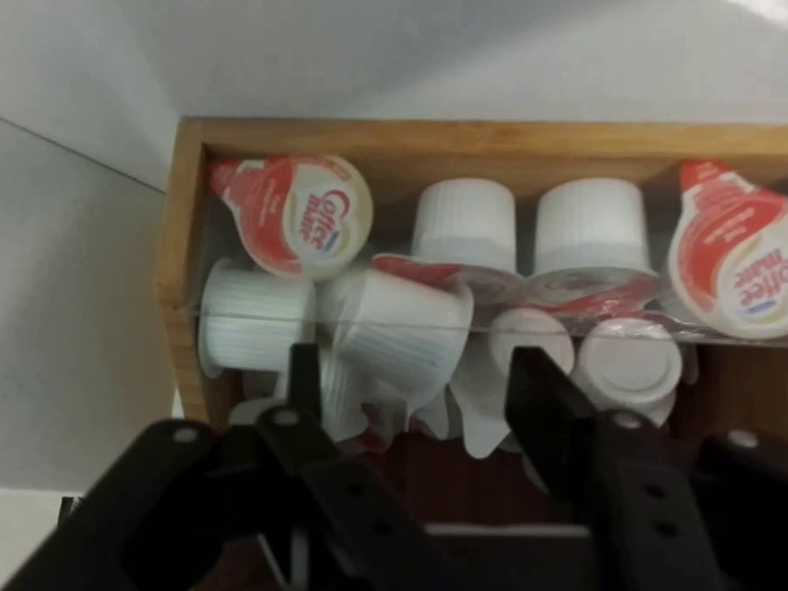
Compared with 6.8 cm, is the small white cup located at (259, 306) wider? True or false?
false

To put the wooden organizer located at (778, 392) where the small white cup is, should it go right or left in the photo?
left

